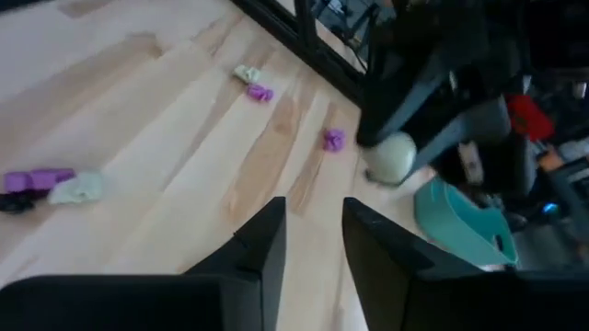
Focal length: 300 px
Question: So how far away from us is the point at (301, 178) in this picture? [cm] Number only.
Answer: 34.5

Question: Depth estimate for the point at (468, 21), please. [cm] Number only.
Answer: 13.3

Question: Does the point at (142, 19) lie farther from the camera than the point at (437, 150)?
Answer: yes

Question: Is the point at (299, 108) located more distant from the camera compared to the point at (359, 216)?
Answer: yes

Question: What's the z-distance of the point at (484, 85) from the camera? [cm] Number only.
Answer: 16.4

